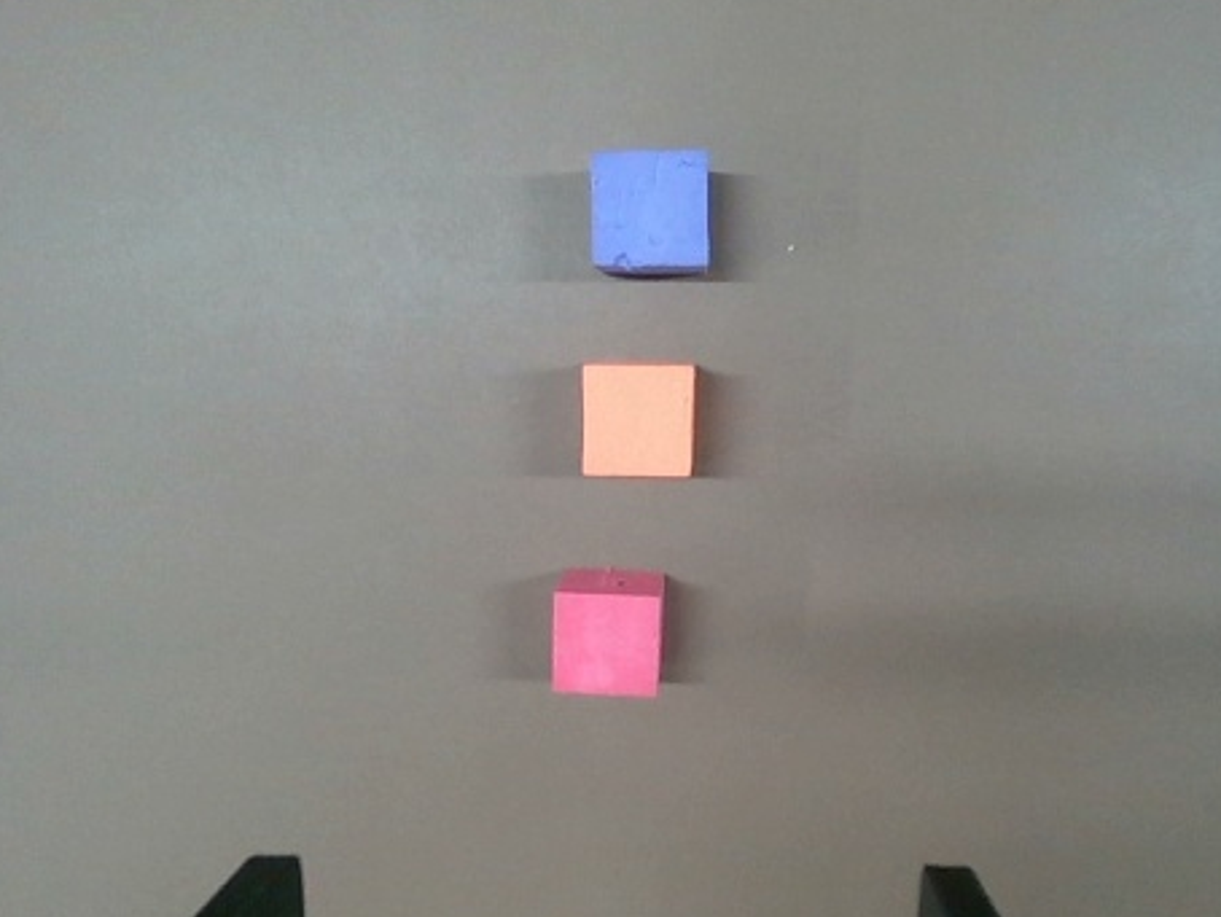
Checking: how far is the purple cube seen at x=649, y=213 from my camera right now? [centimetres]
54.9 cm

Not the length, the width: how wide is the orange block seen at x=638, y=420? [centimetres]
6.1 cm

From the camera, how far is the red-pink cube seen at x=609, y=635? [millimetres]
591 mm

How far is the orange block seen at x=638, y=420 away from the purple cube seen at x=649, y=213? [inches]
4.3 in

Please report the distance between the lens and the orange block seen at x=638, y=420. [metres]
0.566 m

